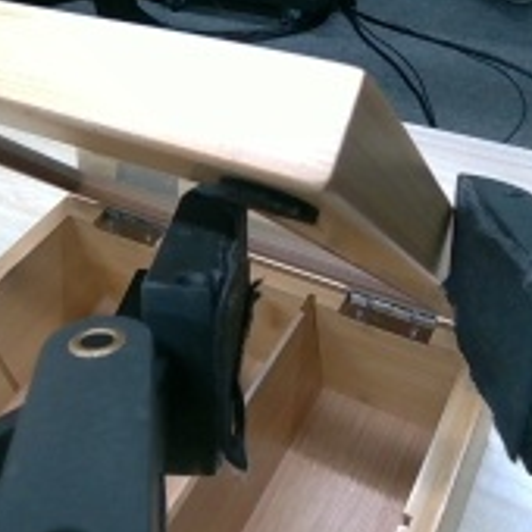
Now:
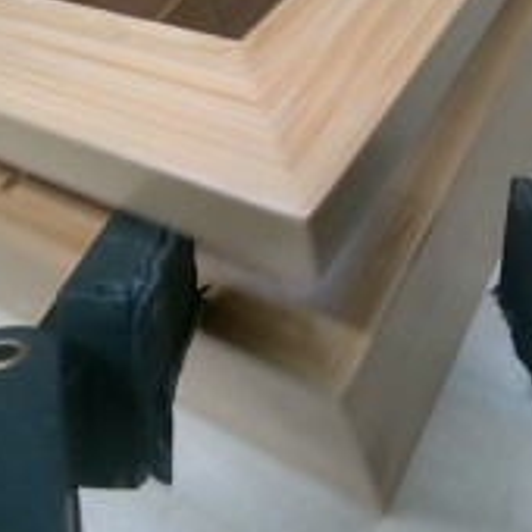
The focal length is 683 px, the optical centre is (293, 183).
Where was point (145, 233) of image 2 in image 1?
on the gripper
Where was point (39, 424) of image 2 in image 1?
on the gripper
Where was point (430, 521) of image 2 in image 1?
out of view
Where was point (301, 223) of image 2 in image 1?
moved
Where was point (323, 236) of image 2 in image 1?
on the gripper
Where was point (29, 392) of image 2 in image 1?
on the gripper
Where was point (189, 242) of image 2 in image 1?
on the gripper
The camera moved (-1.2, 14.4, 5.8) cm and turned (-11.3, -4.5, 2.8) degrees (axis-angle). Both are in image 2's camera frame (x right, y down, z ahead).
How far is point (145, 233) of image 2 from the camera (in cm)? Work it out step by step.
In image 1: it moves with the camera, so can't triangulate
Depth by eye ≈ 8.3 cm
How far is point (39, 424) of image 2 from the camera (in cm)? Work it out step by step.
In image 1: it moves with the camera, so can't triangulate
Depth by eye ≈ 5.7 cm
